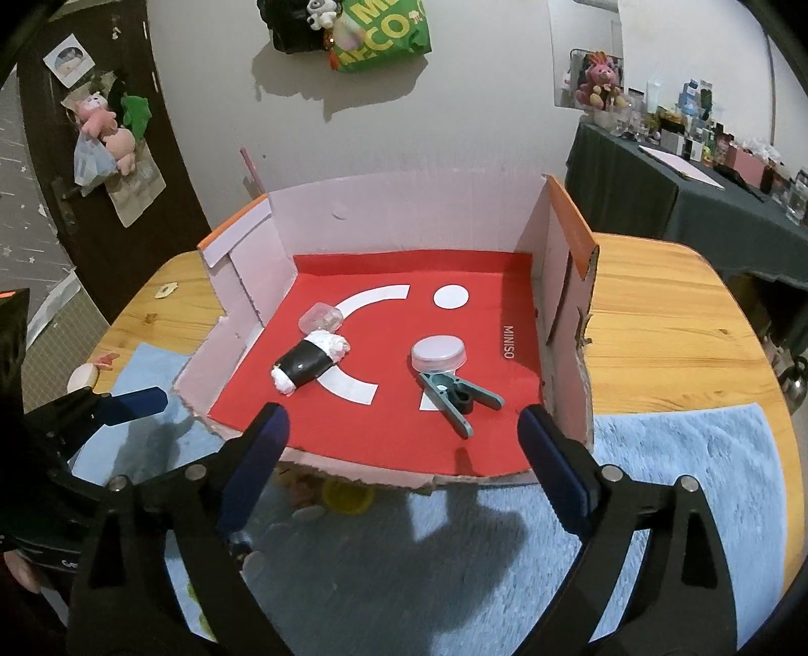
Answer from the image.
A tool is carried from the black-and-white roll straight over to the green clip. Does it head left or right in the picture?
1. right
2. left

1.

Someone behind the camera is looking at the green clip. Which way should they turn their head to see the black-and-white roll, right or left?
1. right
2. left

2.

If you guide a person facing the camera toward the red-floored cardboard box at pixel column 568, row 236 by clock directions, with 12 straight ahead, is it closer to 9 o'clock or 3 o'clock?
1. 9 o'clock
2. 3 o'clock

1.

